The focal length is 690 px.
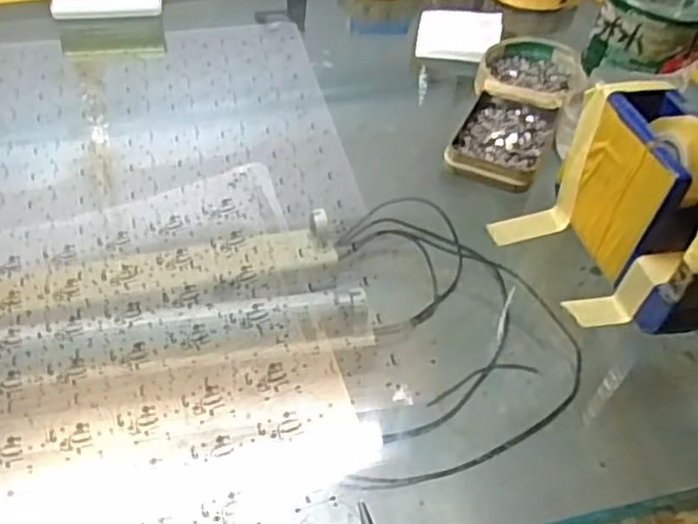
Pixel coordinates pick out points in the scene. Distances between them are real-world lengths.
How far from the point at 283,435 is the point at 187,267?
0.428 ft

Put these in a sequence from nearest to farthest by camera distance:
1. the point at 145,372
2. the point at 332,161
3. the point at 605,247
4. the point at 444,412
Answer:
the point at 145,372, the point at 605,247, the point at 332,161, the point at 444,412

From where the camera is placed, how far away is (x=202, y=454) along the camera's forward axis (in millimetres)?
306

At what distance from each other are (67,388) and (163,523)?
0.312 ft

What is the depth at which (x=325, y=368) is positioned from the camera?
362 mm

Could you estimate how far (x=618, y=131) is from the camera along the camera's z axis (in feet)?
1.36

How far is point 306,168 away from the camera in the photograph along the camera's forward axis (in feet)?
1.60

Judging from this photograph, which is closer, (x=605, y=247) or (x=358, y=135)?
(x=605, y=247)

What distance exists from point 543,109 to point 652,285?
0.19 metres

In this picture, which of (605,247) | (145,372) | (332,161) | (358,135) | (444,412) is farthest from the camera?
(358,135)

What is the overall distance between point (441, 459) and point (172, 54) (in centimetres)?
39.7

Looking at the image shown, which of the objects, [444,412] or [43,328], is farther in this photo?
[444,412]

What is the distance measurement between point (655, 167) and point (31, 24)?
1.846 feet

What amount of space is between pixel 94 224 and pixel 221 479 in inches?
8.14

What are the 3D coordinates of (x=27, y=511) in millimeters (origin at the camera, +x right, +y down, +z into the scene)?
(-146, 113, 286)

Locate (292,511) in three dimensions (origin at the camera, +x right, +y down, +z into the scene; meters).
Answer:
(-0.024, 0.105, 0.279)

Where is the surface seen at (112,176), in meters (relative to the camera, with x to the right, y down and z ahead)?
(-0.163, -0.058, 0.464)

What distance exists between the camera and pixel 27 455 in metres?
0.31

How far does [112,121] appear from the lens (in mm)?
512

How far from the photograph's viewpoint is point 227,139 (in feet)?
1.66

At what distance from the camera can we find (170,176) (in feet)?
1.54

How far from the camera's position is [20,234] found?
0.41 meters
